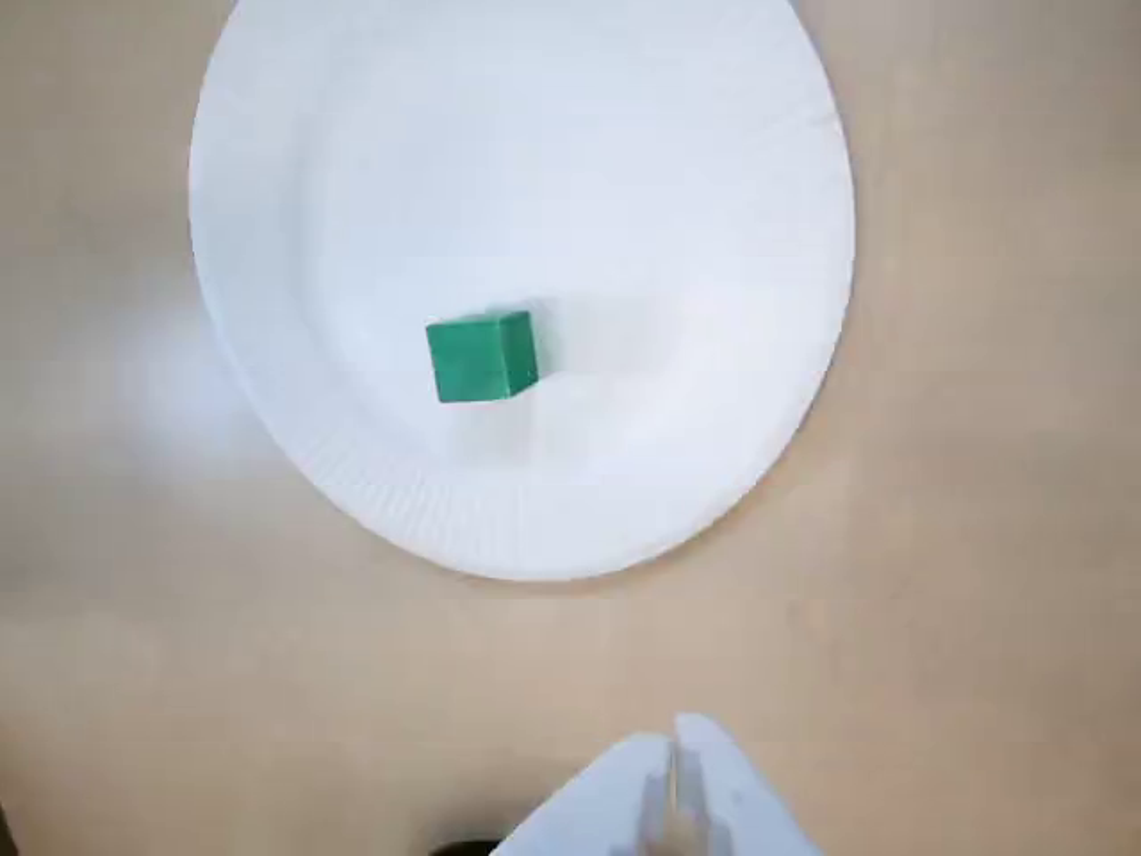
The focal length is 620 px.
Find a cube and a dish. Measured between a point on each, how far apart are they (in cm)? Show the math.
Cube: at (482, 359), depth ≈ 17.4 cm
Dish: at (678, 214), depth ≈ 16.3 cm
Gap across the image ≈ 6.3 cm
Depth gap = 17.4 − 16.3 = 1.1 cm
Total distance = √(gap across the image² + depth gap²) = √(6.3² + 1.1²) = 6.4 cm
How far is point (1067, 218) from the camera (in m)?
0.143
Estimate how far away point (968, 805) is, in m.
0.197
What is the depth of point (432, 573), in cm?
22.5
